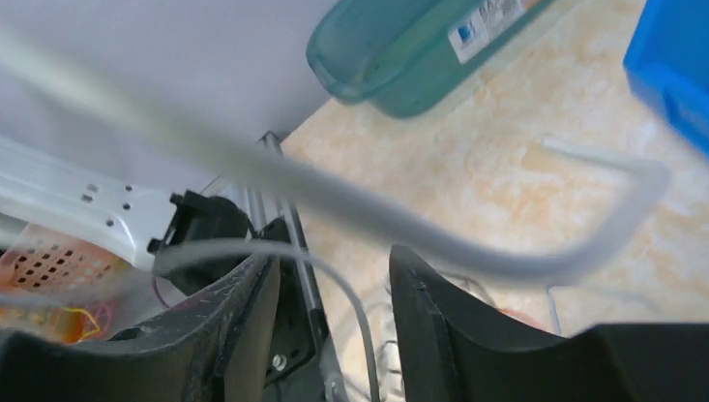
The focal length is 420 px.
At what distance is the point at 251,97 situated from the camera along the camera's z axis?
2.110 ft

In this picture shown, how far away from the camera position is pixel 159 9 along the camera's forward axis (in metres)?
0.533

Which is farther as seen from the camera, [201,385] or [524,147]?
[524,147]

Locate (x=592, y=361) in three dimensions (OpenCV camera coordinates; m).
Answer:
(0.021, 0.014, 0.037)

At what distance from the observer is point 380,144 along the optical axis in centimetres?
49.6

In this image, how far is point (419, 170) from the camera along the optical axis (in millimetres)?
434

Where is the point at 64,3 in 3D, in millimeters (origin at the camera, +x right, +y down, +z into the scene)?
(-359, -244, 501)

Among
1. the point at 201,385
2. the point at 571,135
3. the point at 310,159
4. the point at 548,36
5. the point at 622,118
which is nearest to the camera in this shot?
the point at 201,385

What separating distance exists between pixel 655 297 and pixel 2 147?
47.1cm

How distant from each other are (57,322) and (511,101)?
74.6 cm

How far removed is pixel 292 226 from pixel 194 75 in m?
0.278

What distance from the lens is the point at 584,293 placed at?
0.922 ft

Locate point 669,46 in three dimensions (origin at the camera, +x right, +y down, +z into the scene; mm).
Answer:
(204, -100, 270)

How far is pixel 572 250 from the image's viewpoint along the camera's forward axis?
30.0cm

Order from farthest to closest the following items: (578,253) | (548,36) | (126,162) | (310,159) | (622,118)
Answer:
(126,162) → (310,159) → (548,36) → (622,118) → (578,253)

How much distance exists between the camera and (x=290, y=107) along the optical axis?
0.670 metres

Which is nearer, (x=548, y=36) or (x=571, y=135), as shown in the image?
(x=571, y=135)

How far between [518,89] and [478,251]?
17.3 cm

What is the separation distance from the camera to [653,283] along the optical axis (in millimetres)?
260

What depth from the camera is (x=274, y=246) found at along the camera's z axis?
1.635ft

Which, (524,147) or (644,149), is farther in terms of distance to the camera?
(524,147)

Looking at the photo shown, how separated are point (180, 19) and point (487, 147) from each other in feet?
1.424

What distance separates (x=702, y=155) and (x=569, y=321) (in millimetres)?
142
